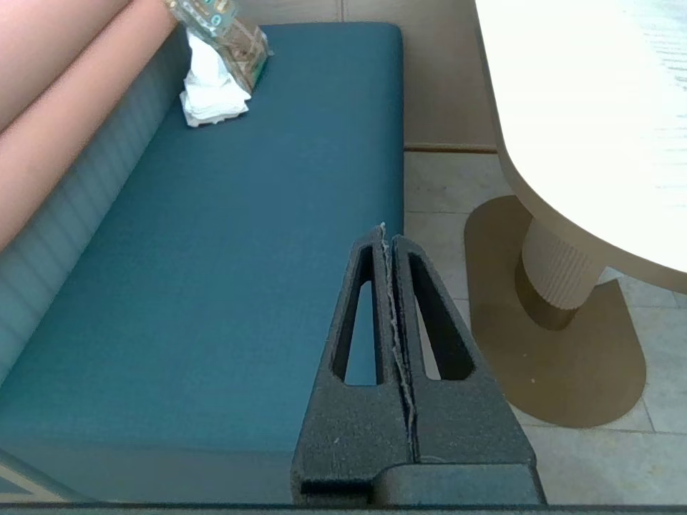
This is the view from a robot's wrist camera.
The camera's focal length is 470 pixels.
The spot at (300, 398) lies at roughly 549 mm from the camera.
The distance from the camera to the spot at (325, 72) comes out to 1080 mm.
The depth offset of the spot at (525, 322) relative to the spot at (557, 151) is 763 mm.
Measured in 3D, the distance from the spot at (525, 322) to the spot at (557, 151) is 849 mm.
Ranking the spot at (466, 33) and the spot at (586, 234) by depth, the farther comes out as the spot at (466, 33).
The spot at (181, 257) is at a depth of 703 mm.
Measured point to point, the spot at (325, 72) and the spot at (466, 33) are 524 mm apart.
